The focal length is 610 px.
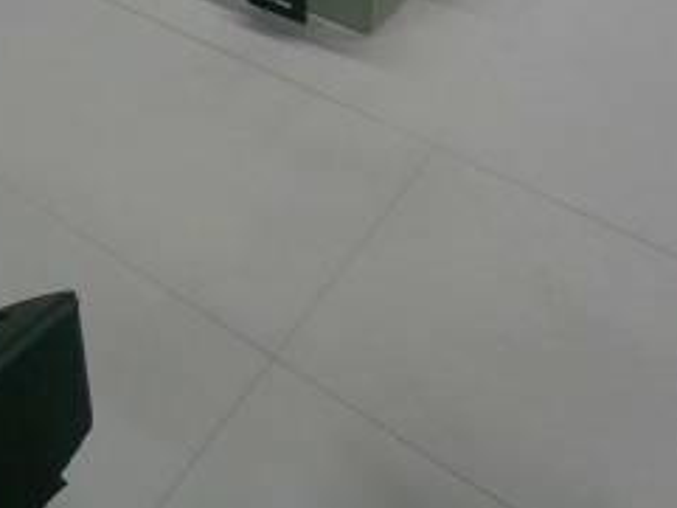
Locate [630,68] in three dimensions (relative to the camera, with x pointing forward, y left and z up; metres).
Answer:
(0.231, -0.108, 0.069)

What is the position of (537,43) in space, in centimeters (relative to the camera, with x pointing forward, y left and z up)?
(23.9, -7.6, 8.1)

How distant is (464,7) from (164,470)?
20.7cm

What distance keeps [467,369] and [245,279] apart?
71mm

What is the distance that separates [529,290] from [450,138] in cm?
6.3

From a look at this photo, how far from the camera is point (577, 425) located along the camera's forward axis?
0.529 ft

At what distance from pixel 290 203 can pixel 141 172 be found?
0.054 metres

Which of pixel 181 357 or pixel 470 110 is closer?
pixel 181 357

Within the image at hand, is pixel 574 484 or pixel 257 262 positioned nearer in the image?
pixel 574 484

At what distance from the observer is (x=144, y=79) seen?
0.236m

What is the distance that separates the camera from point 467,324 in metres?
0.178

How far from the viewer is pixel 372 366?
17.1cm

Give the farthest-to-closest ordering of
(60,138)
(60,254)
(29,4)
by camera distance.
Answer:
(29,4)
(60,138)
(60,254)

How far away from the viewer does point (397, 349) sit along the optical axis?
0.570 ft

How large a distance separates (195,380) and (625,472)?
117 mm

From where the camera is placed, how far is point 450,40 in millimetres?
241

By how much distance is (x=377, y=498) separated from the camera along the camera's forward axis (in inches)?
6.00

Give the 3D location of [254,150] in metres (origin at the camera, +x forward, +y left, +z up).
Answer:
(0.215, 0.030, 0.036)

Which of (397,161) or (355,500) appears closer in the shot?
(355,500)

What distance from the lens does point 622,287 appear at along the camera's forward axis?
7.20 inches

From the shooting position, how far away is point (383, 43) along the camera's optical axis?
9.52 inches

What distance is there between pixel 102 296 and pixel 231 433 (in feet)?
0.200

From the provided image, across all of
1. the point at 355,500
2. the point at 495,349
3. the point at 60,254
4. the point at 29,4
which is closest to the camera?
the point at 355,500
